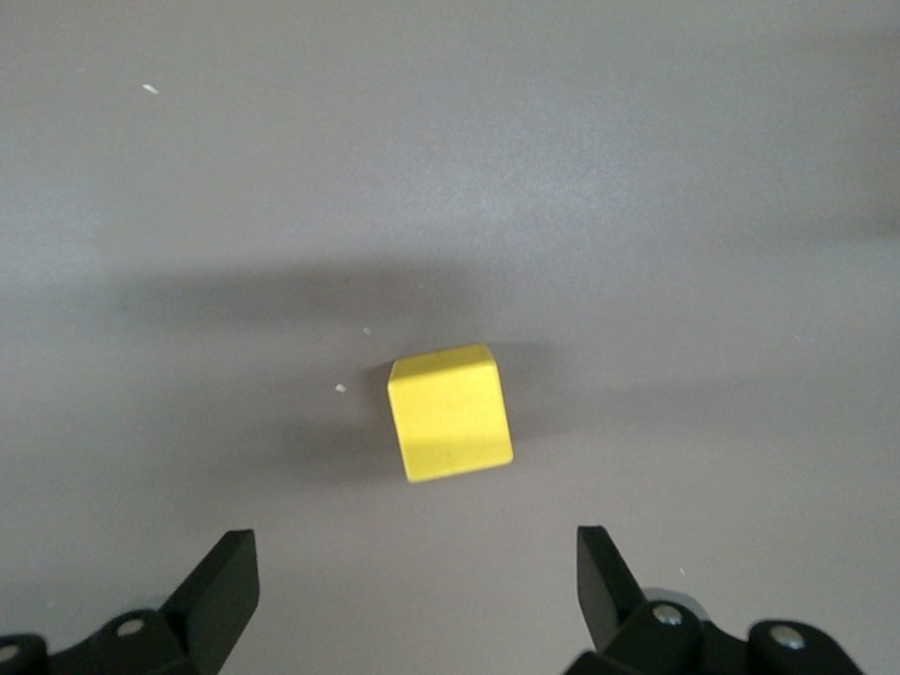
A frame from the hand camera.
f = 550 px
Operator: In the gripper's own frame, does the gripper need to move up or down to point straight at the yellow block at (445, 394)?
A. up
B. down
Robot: A
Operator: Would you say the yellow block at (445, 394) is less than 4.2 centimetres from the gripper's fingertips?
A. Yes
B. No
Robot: B
